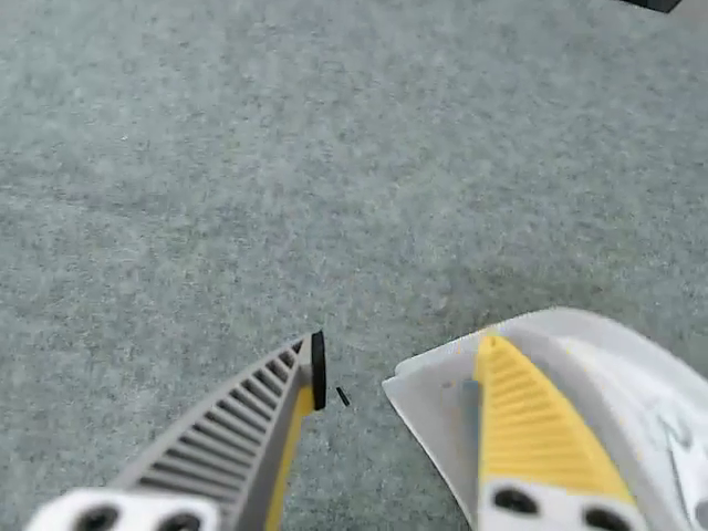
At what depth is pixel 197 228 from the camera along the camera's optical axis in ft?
1.087

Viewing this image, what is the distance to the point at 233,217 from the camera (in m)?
0.337

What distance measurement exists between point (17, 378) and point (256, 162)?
0.197 m

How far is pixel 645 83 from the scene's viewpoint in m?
0.429

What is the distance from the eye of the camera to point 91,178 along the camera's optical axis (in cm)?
33.0

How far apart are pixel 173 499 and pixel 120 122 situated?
327 millimetres

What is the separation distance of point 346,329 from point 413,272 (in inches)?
2.43

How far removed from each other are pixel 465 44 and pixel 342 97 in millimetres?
118

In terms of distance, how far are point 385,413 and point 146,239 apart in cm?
18.9

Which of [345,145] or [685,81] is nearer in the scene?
[345,145]

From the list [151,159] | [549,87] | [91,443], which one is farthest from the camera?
[549,87]

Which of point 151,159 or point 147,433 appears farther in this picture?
point 151,159

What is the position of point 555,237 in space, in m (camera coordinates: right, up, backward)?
(0.159, 0.017, -0.373)

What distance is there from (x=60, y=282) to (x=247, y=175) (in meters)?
0.135

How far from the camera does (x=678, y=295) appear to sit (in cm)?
37.6

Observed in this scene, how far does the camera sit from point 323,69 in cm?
38.2

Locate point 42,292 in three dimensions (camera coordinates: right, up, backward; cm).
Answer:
(-18.2, -2.0, -30.6)

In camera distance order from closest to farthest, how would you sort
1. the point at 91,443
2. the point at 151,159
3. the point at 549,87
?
the point at 91,443 → the point at 151,159 → the point at 549,87

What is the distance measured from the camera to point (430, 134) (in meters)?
0.381

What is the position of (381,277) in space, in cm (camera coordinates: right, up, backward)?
(2.7, -1.2, -34.2)

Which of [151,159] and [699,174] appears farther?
[699,174]

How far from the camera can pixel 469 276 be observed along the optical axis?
353 mm

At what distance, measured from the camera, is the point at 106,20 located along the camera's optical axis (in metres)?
0.364
